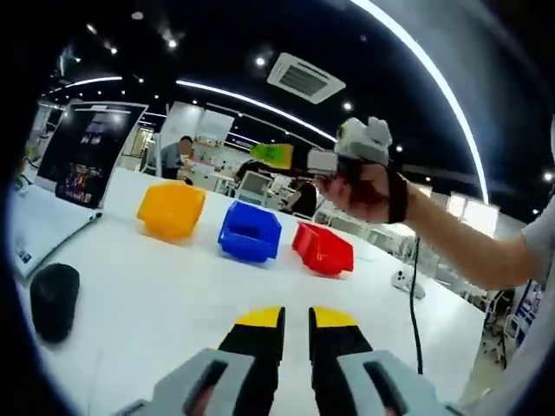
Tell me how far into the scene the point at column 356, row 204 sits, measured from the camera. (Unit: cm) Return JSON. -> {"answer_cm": 22.2}
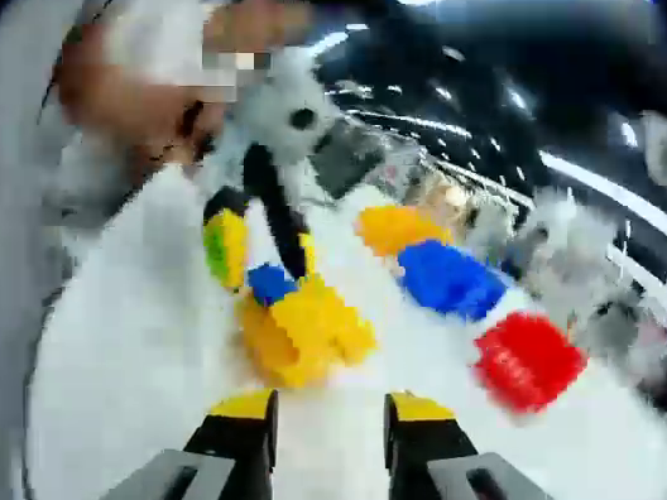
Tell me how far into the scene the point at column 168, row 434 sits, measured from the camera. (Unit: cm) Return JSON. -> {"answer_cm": 9.5}
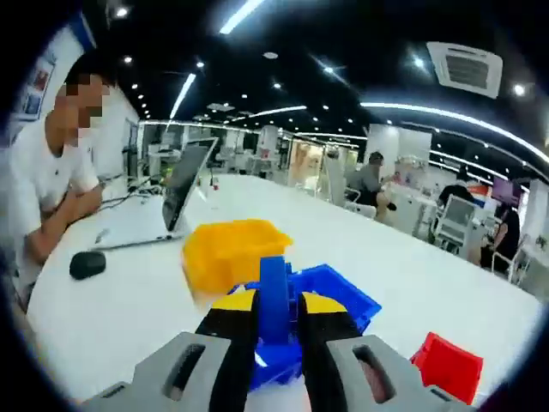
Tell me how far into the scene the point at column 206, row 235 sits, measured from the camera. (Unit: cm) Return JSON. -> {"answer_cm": 31.3}
